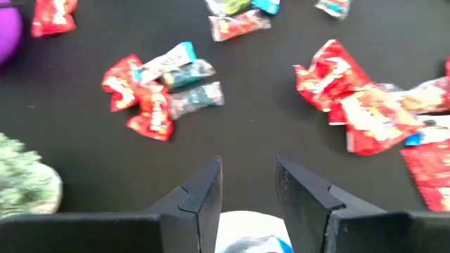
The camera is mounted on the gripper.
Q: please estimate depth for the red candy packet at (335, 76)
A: 252 mm.
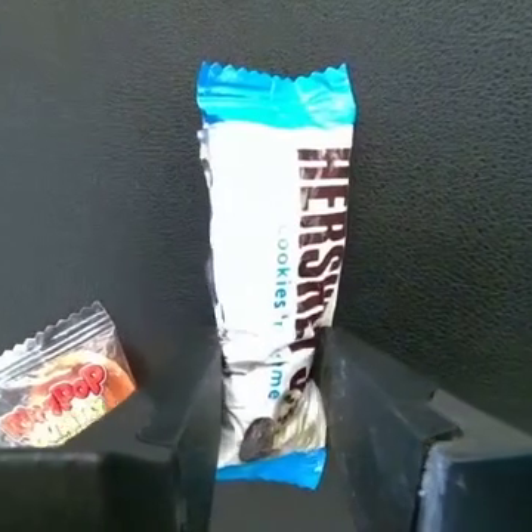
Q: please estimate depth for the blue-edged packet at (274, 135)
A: 74 mm.
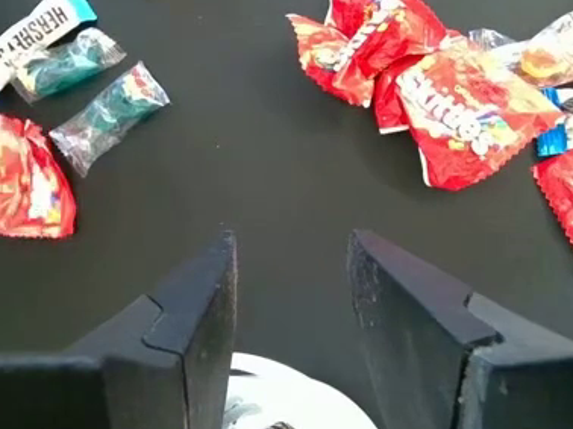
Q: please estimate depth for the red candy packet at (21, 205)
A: 296 mm.
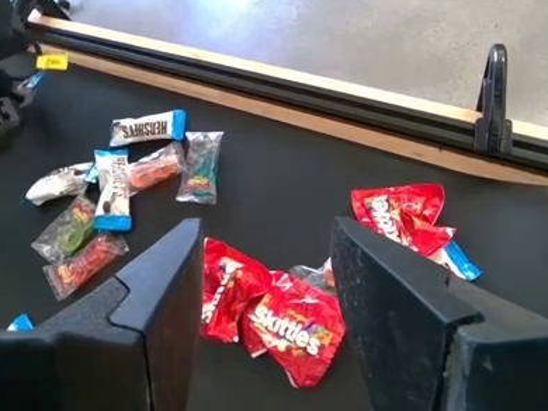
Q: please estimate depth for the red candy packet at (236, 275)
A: 354 mm.
